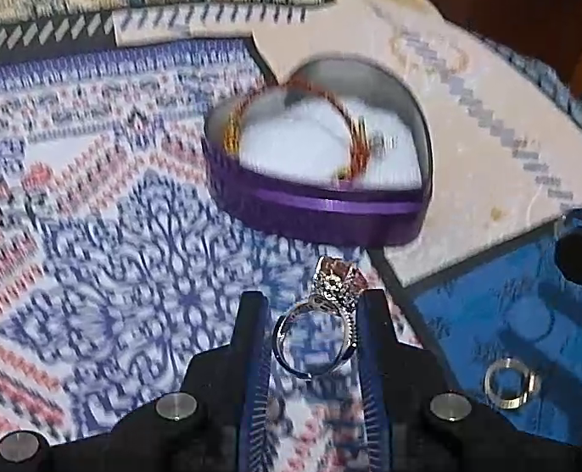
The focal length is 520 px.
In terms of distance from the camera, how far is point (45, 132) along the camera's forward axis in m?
0.24

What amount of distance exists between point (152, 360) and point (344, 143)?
124 mm

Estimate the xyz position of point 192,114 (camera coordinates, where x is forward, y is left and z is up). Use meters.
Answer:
(0.266, 0.052, 0.063)

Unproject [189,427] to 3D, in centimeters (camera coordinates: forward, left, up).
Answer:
(7.8, 1.6, -3.1)

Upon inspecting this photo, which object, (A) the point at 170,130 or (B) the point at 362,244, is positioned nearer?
(B) the point at 362,244

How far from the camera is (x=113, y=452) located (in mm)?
71

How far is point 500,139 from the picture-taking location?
0.26 m

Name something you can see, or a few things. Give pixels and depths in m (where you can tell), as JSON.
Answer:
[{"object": "stone-set ring", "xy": [315, 335]}, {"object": "bedspread", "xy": [110, 174], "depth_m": 0.234}]

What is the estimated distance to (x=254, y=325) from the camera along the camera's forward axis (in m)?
0.11

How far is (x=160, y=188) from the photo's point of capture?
0.23 m

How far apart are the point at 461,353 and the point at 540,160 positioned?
0.412ft

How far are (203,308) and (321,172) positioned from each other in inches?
2.93

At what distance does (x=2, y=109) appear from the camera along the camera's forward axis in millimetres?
241

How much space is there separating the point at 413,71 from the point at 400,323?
0.17 m

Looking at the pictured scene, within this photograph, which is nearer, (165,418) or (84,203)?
(165,418)

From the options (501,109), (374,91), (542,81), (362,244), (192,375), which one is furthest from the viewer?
(542,81)

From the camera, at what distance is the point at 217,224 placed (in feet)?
0.73

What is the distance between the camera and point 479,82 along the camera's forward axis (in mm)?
298
